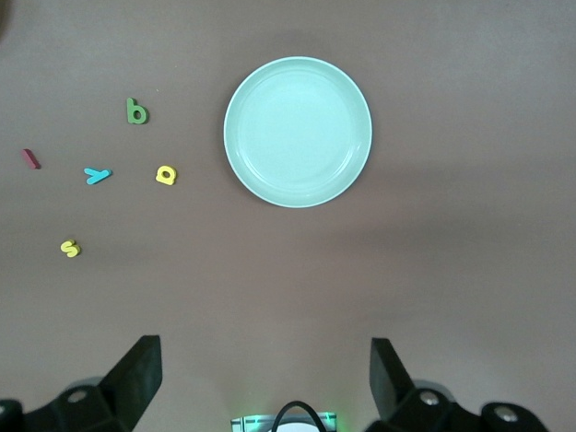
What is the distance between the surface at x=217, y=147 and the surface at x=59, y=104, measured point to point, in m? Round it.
About 0.21 m
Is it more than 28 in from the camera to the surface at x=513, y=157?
Nope
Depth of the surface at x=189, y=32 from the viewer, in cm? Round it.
About 45 cm
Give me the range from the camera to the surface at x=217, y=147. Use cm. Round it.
About 50 cm
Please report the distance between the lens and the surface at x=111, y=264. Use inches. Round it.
About 22 in
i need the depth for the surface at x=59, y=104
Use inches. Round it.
About 19 in
